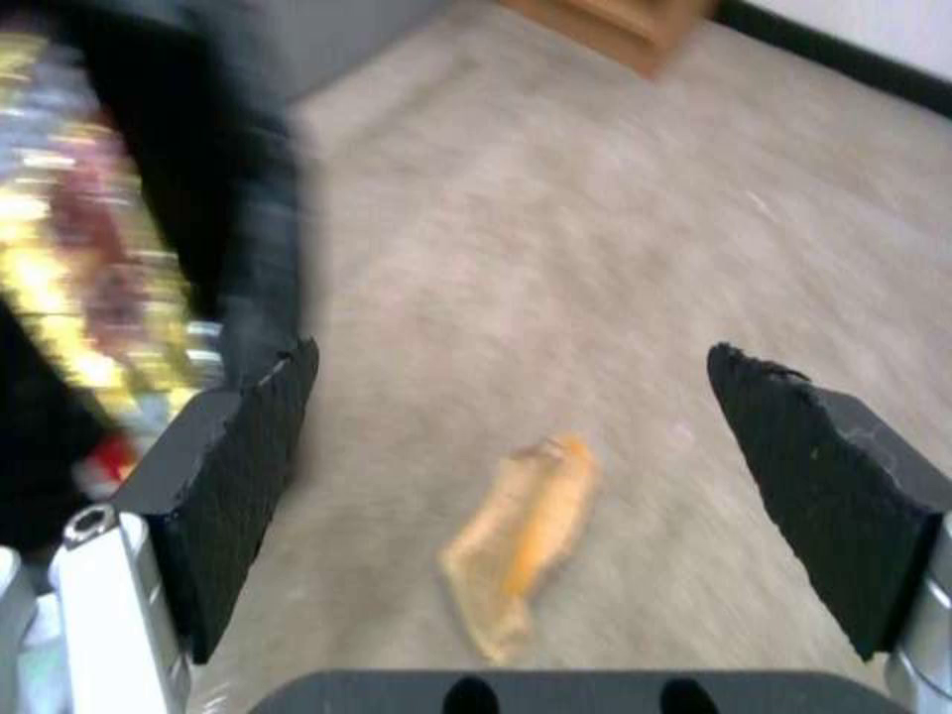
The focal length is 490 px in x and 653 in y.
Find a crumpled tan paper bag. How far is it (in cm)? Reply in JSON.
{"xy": [520, 539], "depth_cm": 44.8}
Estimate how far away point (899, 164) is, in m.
0.86
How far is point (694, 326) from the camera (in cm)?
62.3
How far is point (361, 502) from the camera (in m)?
0.47
